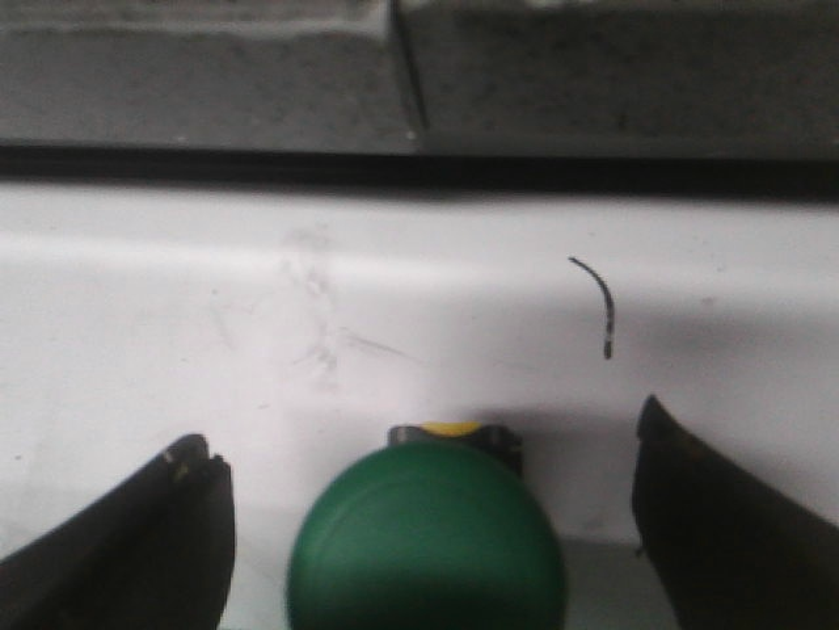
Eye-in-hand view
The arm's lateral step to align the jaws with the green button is 0.1cm left.
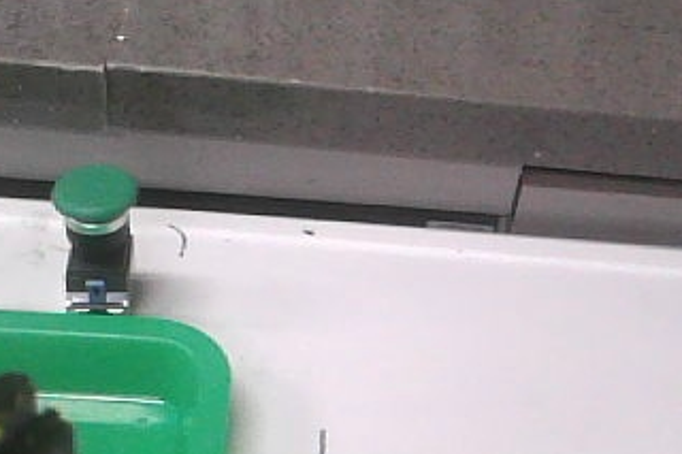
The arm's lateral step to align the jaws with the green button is 13.4cm left.
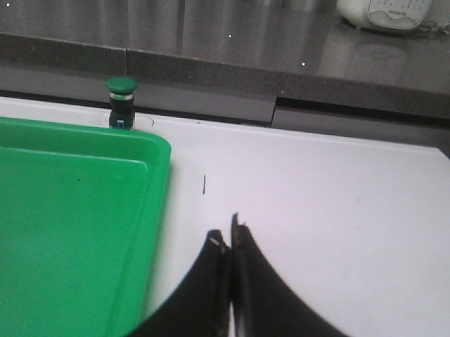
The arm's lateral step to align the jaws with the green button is 12.9cm left.
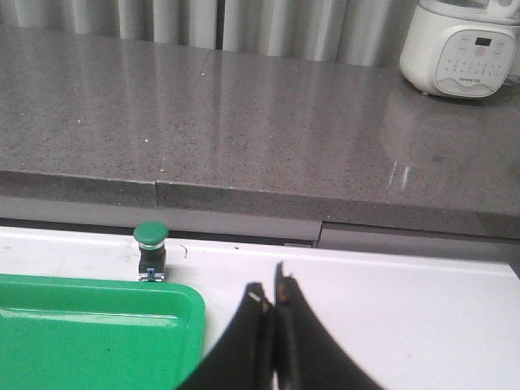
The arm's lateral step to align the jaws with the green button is 13.7cm left.
